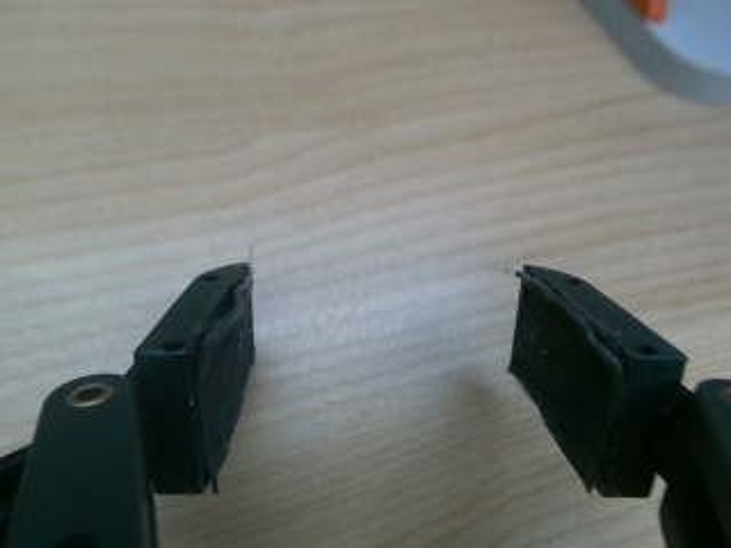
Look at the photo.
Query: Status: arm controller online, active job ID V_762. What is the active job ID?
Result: V_762
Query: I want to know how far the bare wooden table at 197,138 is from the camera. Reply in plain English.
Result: The camera is 13.9 cm from the bare wooden table at 197,138.
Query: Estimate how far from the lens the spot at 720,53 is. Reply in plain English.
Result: 17.7 cm.
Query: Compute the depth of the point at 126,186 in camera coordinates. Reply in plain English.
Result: Roughly 12.7 cm from the viewpoint.
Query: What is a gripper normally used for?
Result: It is used for grasping and holding objects.
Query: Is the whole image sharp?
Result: No, the image is rather soft, and the top right corner is especially blurry.
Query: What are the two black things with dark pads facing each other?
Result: They are the two fingers of a gripper.
